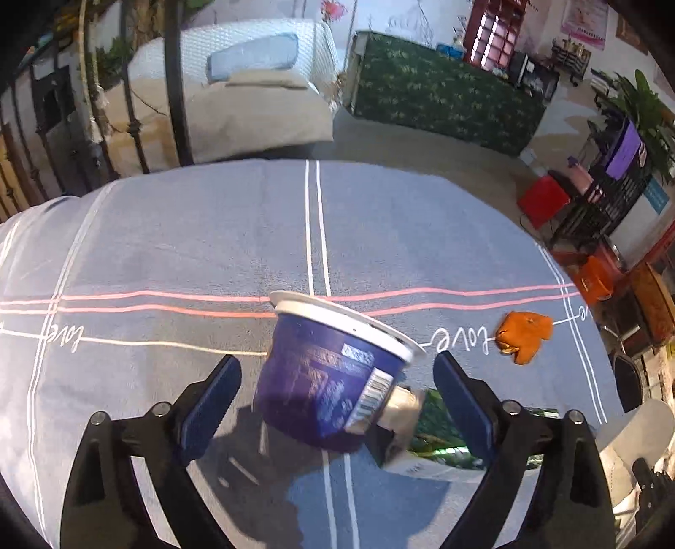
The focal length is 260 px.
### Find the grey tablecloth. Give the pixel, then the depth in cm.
(190, 237), 21.8 cm

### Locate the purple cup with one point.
(325, 376)

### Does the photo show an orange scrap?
yes

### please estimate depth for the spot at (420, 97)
152.1 cm

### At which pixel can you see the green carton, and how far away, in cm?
(439, 444), 10.8 cm

